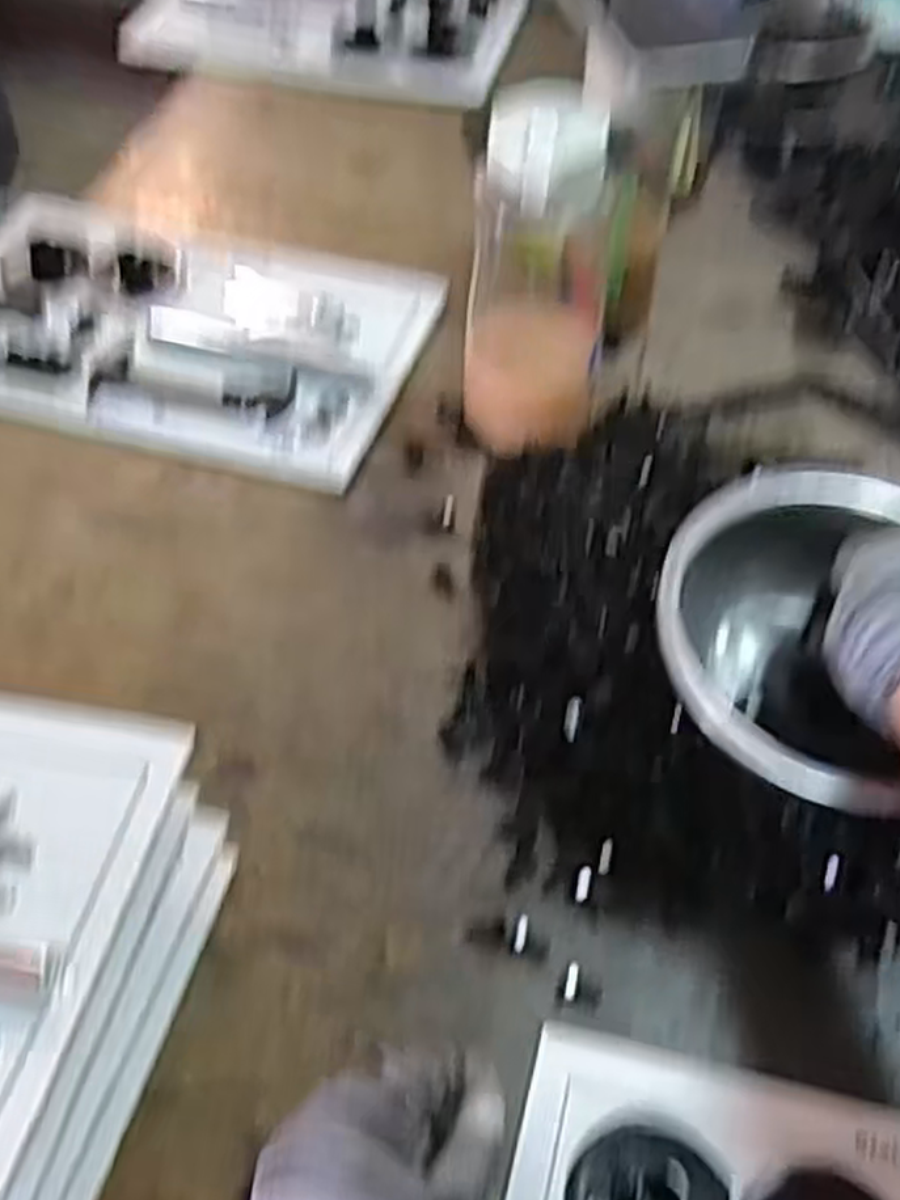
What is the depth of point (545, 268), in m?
0.585
